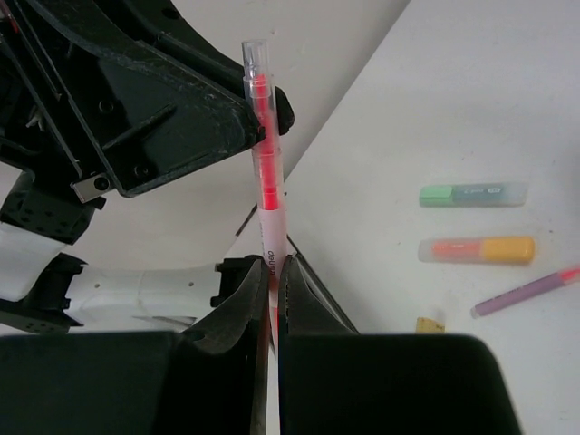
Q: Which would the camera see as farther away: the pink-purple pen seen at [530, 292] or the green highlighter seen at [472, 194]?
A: green highlighter
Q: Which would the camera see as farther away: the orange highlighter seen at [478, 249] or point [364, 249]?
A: point [364, 249]
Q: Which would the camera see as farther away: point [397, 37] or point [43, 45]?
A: point [397, 37]
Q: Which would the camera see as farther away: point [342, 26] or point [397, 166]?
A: point [342, 26]
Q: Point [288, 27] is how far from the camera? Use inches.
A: 24.4
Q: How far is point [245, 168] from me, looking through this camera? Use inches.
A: 27.8
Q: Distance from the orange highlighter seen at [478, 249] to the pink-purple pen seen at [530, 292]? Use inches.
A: 2.4
